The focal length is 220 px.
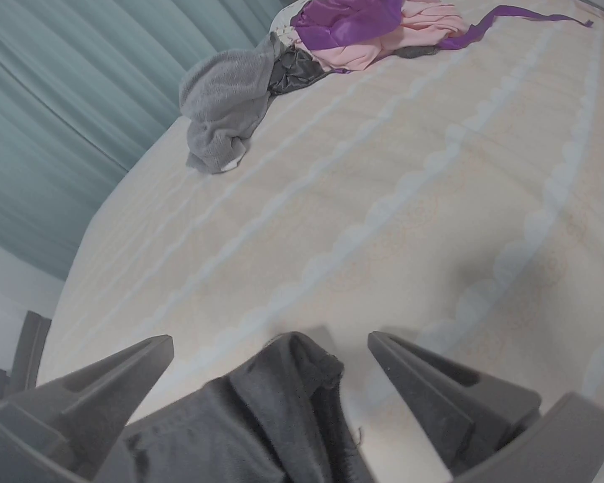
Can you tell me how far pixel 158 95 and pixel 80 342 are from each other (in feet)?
4.550

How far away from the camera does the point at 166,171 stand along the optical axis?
441 mm

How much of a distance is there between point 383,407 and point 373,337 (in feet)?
0.123

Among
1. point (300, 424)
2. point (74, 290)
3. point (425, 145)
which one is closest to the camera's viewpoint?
point (300, 424)

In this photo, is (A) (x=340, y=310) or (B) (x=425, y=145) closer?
(A) (x=340, y=310)

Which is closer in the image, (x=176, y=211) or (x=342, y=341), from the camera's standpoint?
(x=342, y=341)

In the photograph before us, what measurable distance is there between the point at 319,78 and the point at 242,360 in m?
0.374

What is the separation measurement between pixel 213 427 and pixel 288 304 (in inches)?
3.60

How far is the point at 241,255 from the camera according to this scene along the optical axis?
7.13 inches

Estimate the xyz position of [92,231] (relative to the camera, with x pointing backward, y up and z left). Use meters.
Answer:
(-0.746, 0.038, 0.998)

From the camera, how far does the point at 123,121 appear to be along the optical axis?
963 mm

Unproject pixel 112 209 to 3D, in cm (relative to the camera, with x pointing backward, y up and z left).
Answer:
(-66.3, 12.5, 75.6)

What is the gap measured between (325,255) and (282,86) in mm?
315

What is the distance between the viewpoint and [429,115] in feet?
0.516

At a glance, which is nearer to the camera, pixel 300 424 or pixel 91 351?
pixel 300 424

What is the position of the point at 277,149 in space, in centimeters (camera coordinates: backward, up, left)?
(-23.8, 10.7, 2.7)

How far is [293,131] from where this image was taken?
0.242 meters

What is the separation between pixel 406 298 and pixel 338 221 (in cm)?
6.8

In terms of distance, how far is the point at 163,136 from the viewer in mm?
858

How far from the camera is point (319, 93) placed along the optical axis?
0.265m

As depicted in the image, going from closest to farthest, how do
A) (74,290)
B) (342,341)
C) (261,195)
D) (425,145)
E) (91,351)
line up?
(342,341) < (425,145) < (261,195) < (91,351) < (74,290)

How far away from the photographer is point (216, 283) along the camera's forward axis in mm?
179

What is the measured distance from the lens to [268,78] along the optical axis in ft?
1.011
